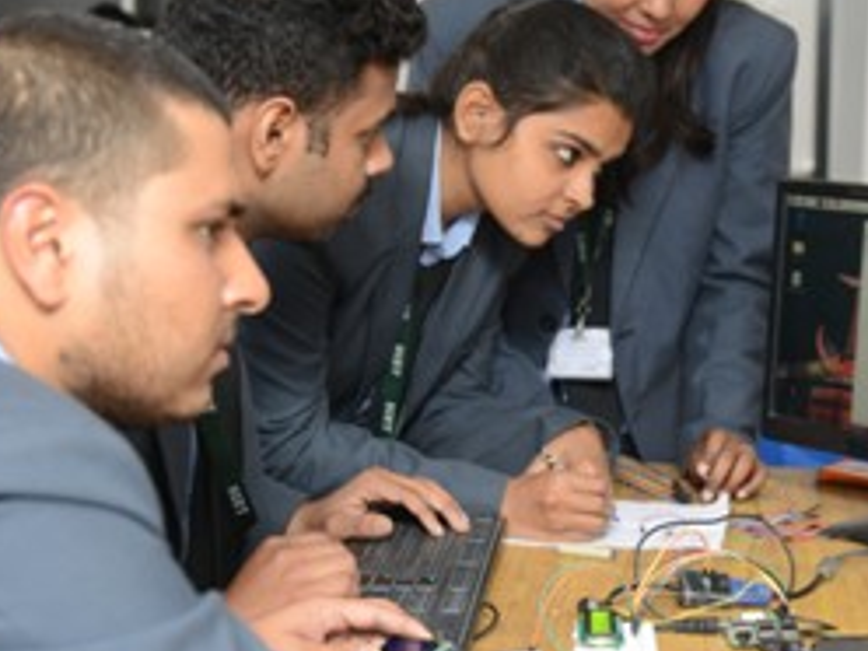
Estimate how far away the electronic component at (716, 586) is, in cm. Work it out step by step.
Edges: (669, 589), (772, 589)
Actual size ≈ 8.8 cm
Size in pixels = 772 - 669 = 103 px
Focal length ≈ 2090 px
Depth = focal length * actual size / size in pixels = 2090 * 8.8 / 103 = 178.6 cm
